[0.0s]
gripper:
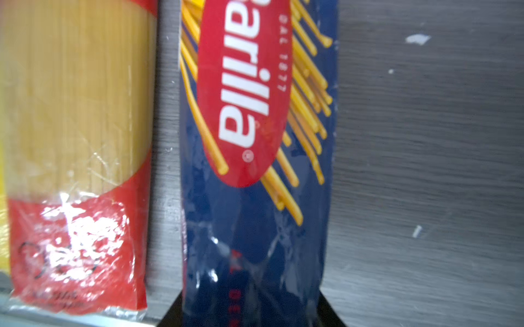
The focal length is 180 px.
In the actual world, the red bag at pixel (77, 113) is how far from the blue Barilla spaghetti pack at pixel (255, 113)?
approximately 10.7 cm
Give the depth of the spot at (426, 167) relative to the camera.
approximately 11.8 cm
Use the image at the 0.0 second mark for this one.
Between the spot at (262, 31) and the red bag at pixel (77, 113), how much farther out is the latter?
approximately 4.0 cm
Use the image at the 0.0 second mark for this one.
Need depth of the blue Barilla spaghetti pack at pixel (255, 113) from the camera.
approximately 6.1 cm
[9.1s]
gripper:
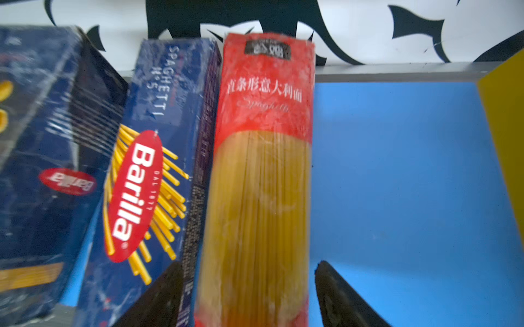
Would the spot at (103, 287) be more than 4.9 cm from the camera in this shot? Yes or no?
yes
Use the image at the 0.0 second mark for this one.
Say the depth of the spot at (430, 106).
approximately 11.5 cm
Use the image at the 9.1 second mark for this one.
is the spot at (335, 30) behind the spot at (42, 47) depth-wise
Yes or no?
yes
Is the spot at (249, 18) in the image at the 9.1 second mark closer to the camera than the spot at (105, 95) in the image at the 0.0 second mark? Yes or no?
no
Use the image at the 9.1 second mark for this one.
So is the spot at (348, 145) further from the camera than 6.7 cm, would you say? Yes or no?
yes
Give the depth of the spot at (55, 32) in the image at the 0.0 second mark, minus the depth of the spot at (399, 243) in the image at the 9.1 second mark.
-3.7 cm
